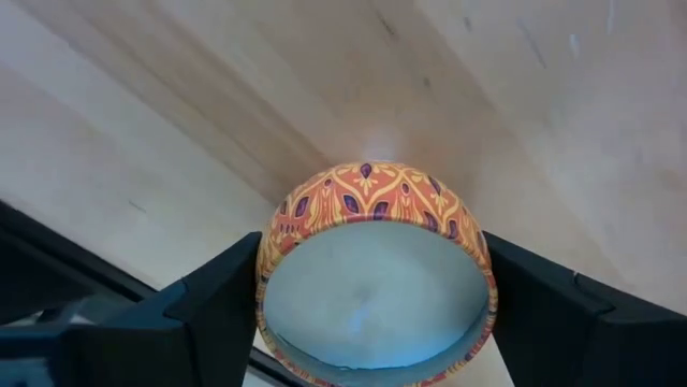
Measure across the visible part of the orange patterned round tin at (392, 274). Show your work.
Real span: about 5.7 cm
Endpoints: (256, 274), (493, 274)
Span in pixels = 493 - 256 = 237 px
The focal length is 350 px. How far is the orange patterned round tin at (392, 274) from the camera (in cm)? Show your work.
Distance from the camera = focal length * real span / span in pixels = 350 * 5.7 / 237 = 8.4 cm
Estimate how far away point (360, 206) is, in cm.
7.9
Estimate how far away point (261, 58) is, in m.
0.093
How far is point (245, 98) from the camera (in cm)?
9.9
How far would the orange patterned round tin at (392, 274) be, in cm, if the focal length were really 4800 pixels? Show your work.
Distance from the camera = focal length * real span / span in pixels = 4800 * 5.7 / 237 = 115.4 cm
